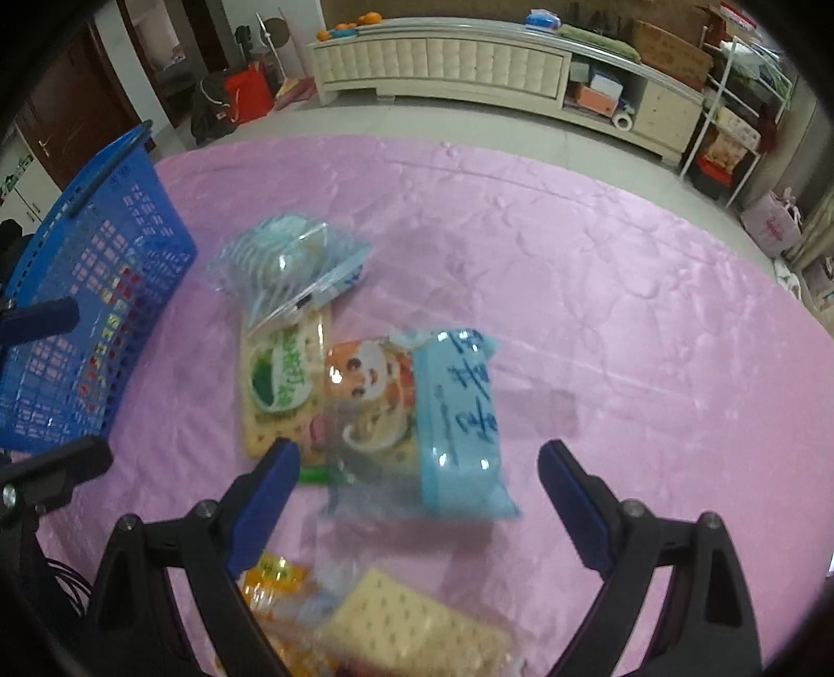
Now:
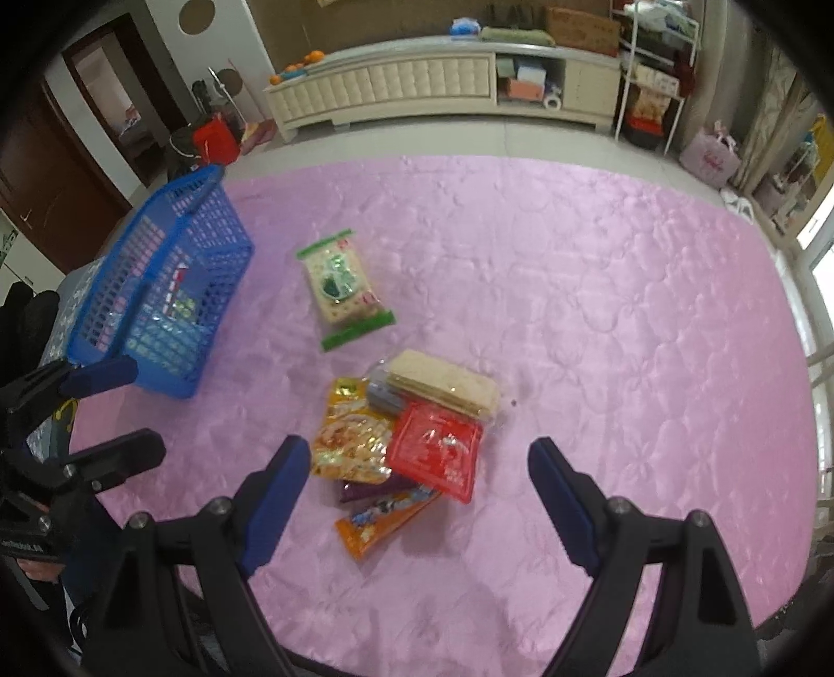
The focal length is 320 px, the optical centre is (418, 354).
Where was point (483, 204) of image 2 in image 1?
[564, 260]
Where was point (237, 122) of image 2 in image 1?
[277, 74]
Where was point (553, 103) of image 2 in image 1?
[623, 122]
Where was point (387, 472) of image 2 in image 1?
out of view
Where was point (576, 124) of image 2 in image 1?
[642, 151]
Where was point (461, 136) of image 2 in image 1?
[516, 134]
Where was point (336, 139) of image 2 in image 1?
[377, 110]
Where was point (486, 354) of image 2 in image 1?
[508, 572]
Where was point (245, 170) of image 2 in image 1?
[272, 126]
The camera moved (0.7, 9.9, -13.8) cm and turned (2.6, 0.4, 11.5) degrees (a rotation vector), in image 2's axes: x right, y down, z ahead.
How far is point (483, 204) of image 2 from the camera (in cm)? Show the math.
Same point in image 1: (564, 260)
Lens distortion: too large to triangulate
Estimated depth ≈ 32.9 cm
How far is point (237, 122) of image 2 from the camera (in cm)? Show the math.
Same point in image 1: (277, 74)
Lens distortion: too large to triangulate
Estimated depth ≈ 138.0 cm
